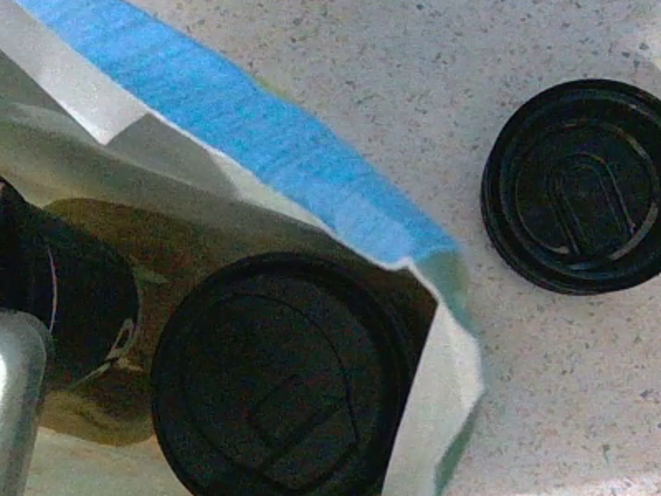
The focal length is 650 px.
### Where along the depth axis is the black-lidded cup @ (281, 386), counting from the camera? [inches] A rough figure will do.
8

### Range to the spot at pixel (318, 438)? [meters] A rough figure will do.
0.19

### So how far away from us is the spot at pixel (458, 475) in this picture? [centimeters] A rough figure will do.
30

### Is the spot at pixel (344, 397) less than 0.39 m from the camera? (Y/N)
Y

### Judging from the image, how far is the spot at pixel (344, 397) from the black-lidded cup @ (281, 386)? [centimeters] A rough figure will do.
2

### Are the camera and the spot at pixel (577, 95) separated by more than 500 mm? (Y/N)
N

